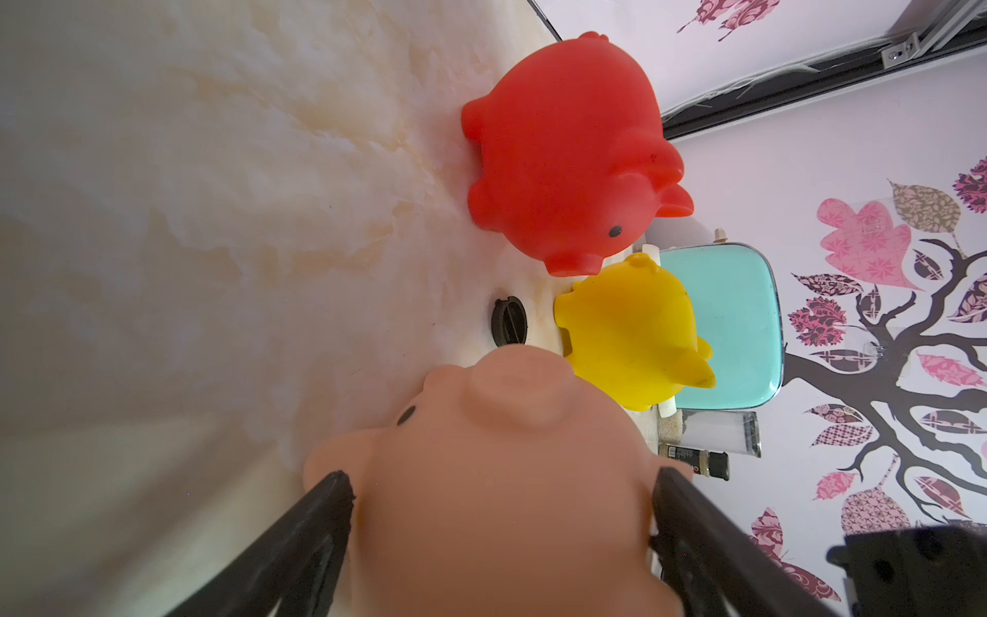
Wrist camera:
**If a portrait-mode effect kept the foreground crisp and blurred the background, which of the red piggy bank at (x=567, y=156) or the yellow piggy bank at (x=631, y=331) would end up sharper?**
the red piggy bank

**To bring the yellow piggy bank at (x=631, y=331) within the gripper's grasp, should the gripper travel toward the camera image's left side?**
no

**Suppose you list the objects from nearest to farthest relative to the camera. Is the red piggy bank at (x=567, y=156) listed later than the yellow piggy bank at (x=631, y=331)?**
no

